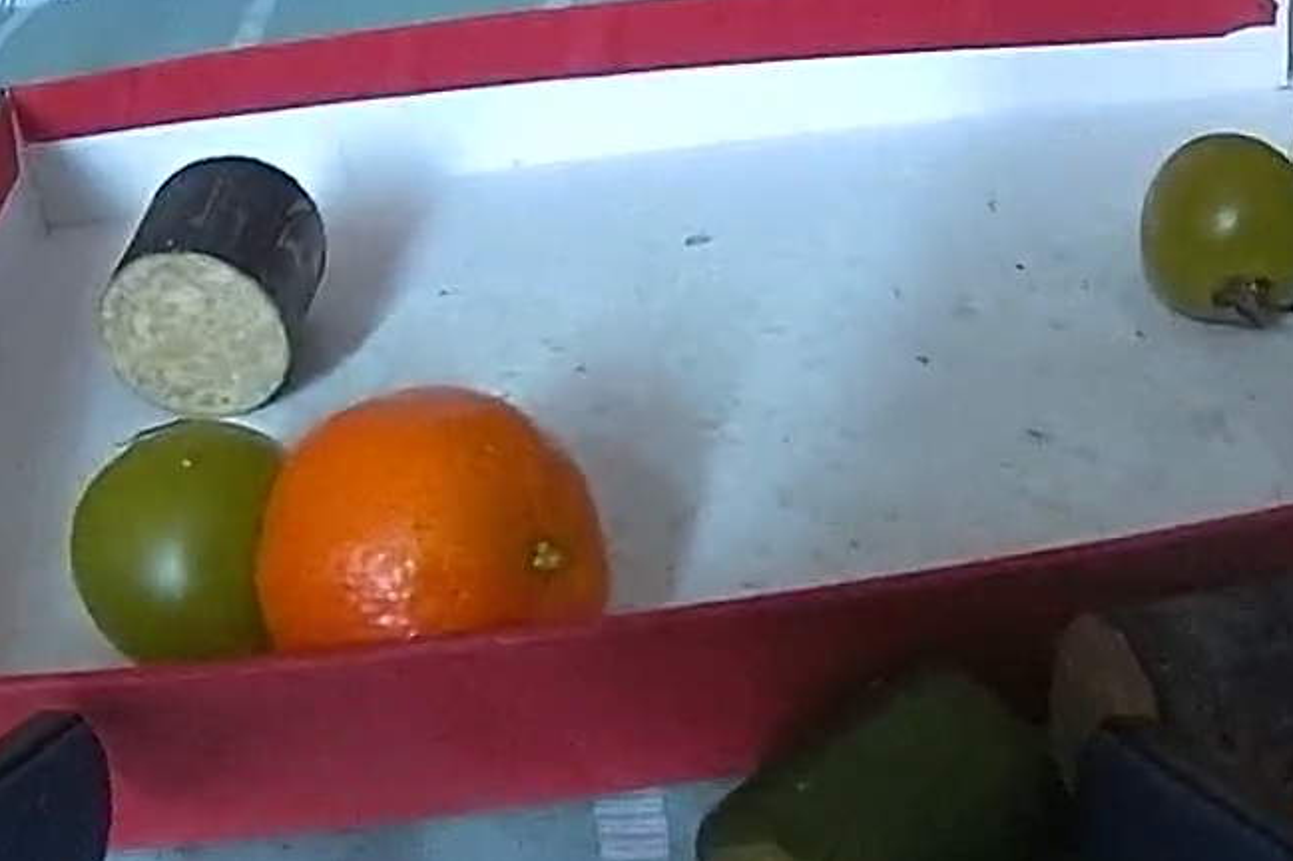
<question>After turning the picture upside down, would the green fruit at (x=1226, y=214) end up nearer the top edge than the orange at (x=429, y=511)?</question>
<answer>no</answer>
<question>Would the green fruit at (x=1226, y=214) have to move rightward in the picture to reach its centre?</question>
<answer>no</answer>
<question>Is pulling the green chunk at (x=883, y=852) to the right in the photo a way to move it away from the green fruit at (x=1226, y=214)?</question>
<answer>no</answer>
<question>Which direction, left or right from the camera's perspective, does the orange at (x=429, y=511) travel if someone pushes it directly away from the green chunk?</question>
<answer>left</answer>
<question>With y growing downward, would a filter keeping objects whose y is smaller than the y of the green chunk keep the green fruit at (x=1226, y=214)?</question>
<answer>yes</answer>
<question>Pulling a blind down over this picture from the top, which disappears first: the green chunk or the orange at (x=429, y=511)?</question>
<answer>the orange</answer>
